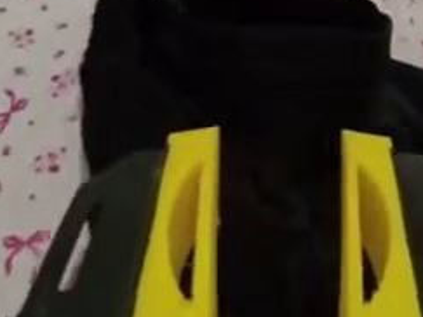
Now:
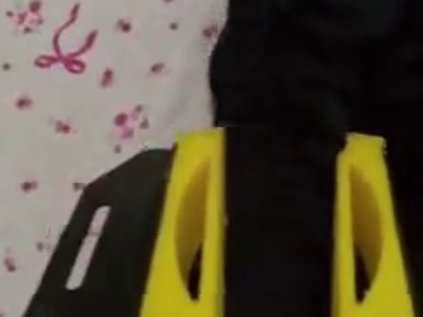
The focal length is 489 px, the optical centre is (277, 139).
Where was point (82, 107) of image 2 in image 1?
out of view
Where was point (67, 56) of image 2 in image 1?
out of view
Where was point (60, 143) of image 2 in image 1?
out of view
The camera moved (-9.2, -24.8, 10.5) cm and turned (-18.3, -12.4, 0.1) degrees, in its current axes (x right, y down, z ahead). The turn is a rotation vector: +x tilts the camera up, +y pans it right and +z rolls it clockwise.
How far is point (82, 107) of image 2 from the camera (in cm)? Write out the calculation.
Same point in image 1: out of view, so can't triangulate
Depth by eye ≈ 19.0 cm
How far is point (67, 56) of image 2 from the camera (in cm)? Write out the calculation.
Same point in image 1: out of view, so can't triangulate
Depth by eye ≈ 19.4 cm
